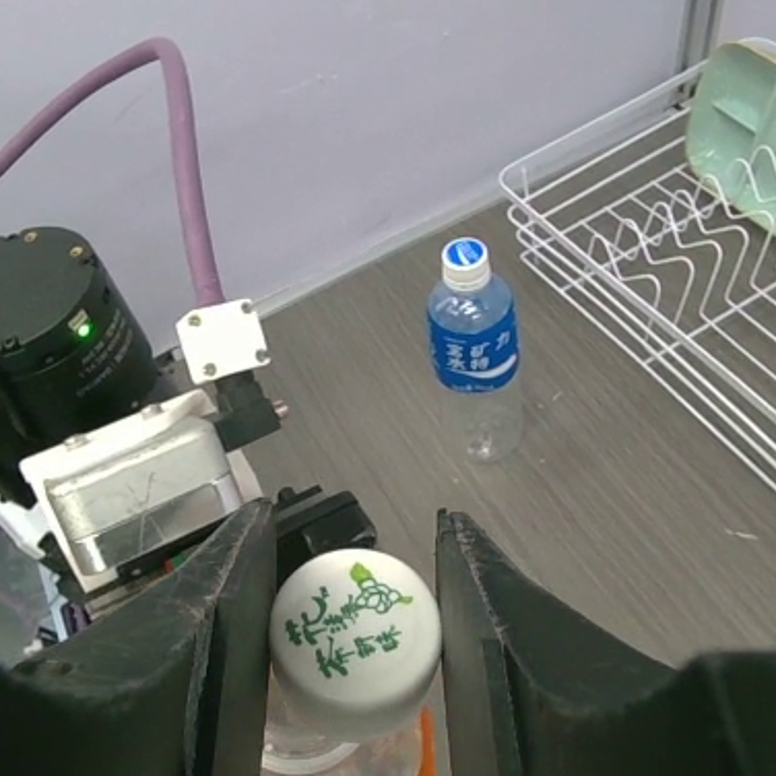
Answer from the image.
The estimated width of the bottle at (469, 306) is 6.2 centimetres.
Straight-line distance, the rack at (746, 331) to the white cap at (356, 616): 65.8 centimetres.
